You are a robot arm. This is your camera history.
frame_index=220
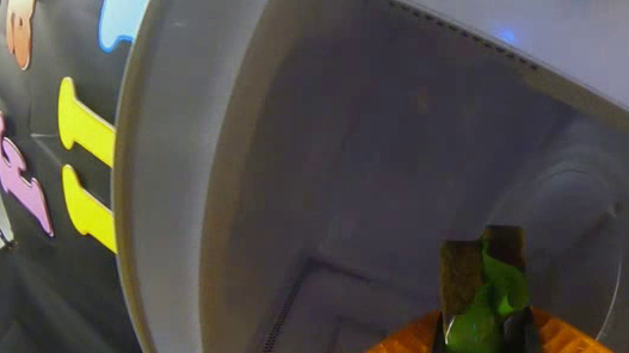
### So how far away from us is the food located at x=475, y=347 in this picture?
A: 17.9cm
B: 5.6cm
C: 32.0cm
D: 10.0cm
D

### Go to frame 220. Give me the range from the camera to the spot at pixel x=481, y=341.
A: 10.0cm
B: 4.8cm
A

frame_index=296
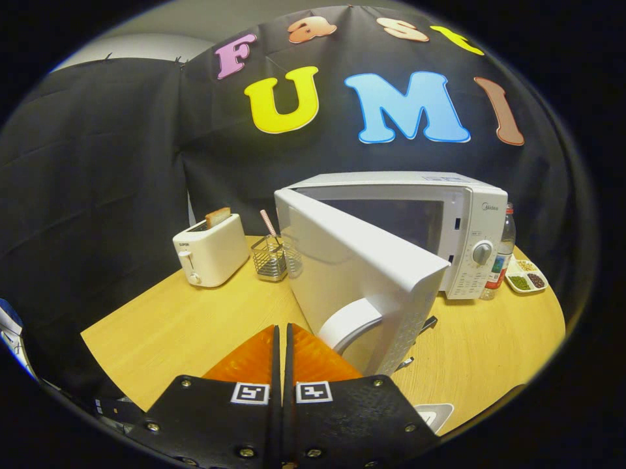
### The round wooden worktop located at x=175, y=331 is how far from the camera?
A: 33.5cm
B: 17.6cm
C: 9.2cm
A

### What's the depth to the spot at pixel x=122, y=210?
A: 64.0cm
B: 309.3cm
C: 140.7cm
A

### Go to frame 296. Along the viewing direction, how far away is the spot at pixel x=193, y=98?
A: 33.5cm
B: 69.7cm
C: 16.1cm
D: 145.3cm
B

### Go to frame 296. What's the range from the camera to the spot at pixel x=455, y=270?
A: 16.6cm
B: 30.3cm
B

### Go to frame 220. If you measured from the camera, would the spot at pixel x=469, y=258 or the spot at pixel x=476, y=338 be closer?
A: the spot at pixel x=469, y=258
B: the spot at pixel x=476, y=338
B

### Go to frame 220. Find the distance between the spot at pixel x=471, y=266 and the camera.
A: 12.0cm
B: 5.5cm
A

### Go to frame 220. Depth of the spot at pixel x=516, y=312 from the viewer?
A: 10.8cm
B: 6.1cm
A

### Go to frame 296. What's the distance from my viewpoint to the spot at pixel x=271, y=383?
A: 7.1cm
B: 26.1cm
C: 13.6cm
A

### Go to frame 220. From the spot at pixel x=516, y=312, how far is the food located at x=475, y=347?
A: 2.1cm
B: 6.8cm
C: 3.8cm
A

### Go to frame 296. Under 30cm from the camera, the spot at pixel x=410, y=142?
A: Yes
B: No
B

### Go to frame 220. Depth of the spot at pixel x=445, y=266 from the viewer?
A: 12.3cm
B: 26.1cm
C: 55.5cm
A

